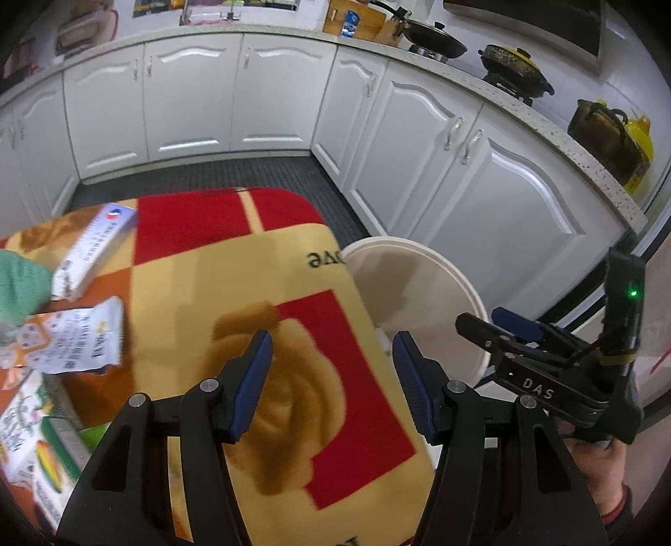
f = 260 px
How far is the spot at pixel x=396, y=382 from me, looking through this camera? roughly 19.5 cm
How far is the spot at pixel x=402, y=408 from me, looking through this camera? roughly 18.0 cm
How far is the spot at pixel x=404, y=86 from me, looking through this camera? roughly 66.4 cm
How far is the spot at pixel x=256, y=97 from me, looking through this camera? roughly 101.2 cm
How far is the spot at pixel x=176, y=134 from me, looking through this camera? roughly 97.6 cm
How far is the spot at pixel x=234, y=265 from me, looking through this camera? roughly 22.1 cm
